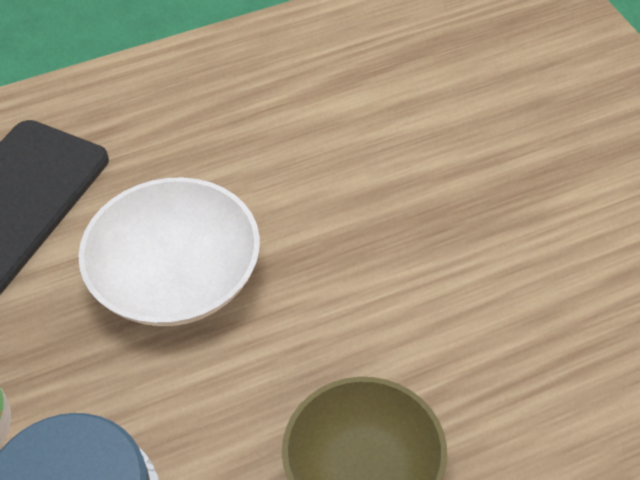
Q: Estimate how far from the lens the bowl located at (169, 251) is. Tell me briefly.
A: 597 millimeters, roughly.
Q: How far away does pixel (162, 282) sit from the point where this was shot? Tell me briefly.
A: Roughly 584 millimeters.
Q: how far away is the bowl located at (169, 251) from pixel (499, 454)
Tell me briefly.
A: Around 222 millimeters, point to point.
Q: Depth difference? pixel (90, 154) vs. pixel (499, 454). Tell me briefly.
A: The gap is 120 millimeters.
